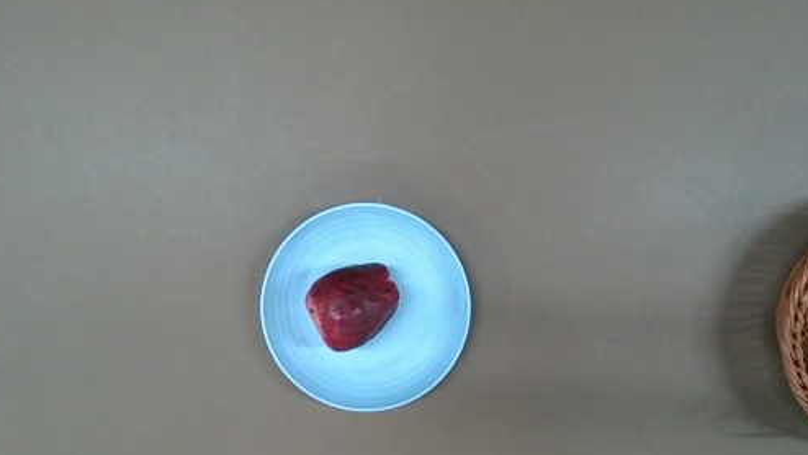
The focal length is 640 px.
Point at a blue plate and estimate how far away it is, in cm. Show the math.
Location: (414, 352)
Edge pixels: (260, 307), (470, 307)
Apparent span = 470 - 260 = 210 px
True span ≈ 19.9 cm
Distance from the camera = focal length * true span / apparent span = 640 * 19.9 / 210 = 60.6 cm
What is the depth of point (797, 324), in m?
0.57
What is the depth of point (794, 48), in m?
0.60
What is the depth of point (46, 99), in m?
0.59
